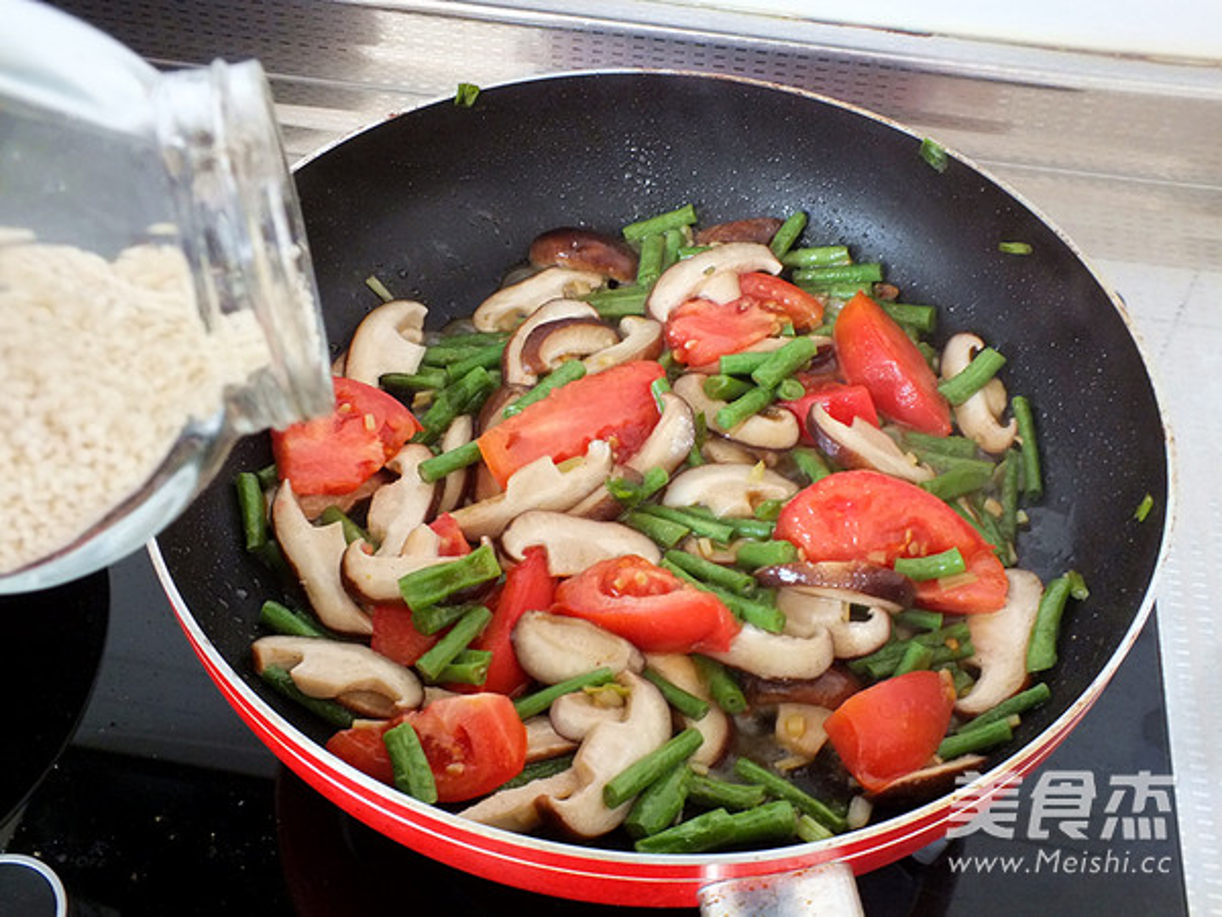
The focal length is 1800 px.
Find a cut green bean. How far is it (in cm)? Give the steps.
Pixel: (791, 793)
Edge pixels: (736, 761), (846, 828)
Size in the image = sqrt((846 - 736)^2 + (828 - 761)^2) = 129 px
True size ≈ 3.4 cm
Distance from the camera = focal length * true size / size in the image = 1800 * 3.4 / 129 = 47.4 cm
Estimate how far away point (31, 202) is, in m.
0.369
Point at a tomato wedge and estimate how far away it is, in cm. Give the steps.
Pixel: (893, 534)
Edge pixels: (795, 496), (1009, 585)
Size in the image = sqrt((1009 - 795)^2 + (585 - 496)^2) = 232 px
True size ≈ 6.6 cm
Distance from the camera = focal length * true size / size in the image = 1800 * 6.6 / 232 = 51.2 cm
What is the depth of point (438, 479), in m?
0.536
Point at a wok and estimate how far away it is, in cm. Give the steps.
Pixel: (732, 170)
Edge pixels: (235, 455), (1147, 382)
Size in the image = sqrt((1147 - 235)^2 + (455 - 382)^2) = 915 px
True size ≈ 29.9 cm
Distance from the camera = focal length * true size / size in the image = 1800 * 29.9 / 915 = 58.8 cm
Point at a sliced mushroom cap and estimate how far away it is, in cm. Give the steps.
Pixel: (343, 673)
Edge pixels: (253, 644), (422, 697)
Size in the image = sqrt((422 - 253)^2 + (697 - 644)^2) = 177 px
True size ≈ 4.7 cm
Distance from the camera = focal length * true size / size in the image = 1800 * 4.7 / 177 = 47.8 cm
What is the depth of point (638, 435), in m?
0.549
